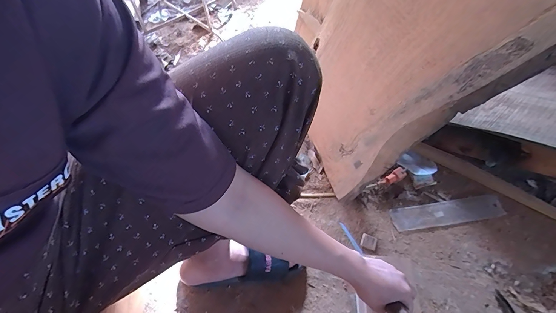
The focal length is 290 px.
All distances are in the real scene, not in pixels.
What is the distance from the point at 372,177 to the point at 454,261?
0.846ft

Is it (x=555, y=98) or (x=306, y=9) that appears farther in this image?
(x=306, y=9)

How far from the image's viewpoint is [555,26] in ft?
1.155

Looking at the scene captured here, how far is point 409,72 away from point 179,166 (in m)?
0.447

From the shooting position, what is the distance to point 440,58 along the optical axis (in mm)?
471

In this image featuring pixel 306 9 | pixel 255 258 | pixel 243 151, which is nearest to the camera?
pixel 243 151

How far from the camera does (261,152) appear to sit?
13.28 inches

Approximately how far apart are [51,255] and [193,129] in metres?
0.215

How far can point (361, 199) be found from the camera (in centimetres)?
71.4

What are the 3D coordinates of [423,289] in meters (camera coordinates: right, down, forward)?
(0.297, 0.271, 0.595)

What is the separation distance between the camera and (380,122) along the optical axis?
0.583m

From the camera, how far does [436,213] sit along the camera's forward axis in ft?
2.259

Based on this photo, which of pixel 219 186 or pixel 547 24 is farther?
pixel 547 24

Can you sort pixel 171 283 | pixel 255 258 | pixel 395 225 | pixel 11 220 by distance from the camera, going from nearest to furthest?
pixel 11 220 < pixel 255 258 < pixel 171 283 < pixel 395 225

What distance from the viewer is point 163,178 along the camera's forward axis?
25.8 cm

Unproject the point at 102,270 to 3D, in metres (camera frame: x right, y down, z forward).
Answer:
(-0.202, 0.131, 0.335)

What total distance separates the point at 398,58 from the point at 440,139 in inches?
12.81

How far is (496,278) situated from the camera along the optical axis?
1.999 ft

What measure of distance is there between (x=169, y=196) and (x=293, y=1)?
1.300m

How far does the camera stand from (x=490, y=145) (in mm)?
693

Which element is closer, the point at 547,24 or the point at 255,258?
the point at 547,24

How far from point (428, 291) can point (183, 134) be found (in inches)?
23.49

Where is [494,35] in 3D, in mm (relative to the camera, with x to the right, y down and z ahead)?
(300, -168, 403)
